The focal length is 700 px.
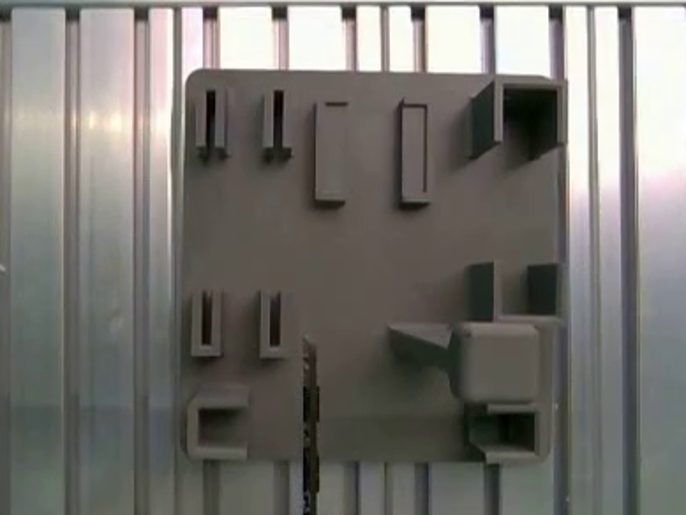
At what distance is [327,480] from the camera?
390 millimetres

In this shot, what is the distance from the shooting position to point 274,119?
14.77 inches

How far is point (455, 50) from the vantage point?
0.410m

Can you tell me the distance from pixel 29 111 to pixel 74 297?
108mm

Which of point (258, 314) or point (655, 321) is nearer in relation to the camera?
point (258, 314)

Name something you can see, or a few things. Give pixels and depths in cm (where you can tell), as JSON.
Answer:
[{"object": "ram", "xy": [313, 413]}, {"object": "fixture plate", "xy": [372, 256], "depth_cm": 39.3}]

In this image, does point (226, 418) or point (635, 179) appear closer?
point (226, 418)

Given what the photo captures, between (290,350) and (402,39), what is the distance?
18.8cm

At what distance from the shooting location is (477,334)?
25.6cm

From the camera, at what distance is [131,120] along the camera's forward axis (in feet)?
1.270

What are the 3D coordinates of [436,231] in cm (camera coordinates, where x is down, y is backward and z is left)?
(-1.4, -39.7, -5.1)

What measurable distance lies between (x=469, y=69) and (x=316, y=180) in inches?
4.42

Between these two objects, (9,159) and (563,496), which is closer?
(9,159)

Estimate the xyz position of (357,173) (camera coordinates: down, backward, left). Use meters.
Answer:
(-0.046, -0.393, -0.007)

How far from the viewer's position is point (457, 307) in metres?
0.397

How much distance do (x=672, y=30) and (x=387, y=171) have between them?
18.7 centimetres

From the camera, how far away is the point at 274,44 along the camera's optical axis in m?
0.399

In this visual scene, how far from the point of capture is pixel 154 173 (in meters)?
0.387
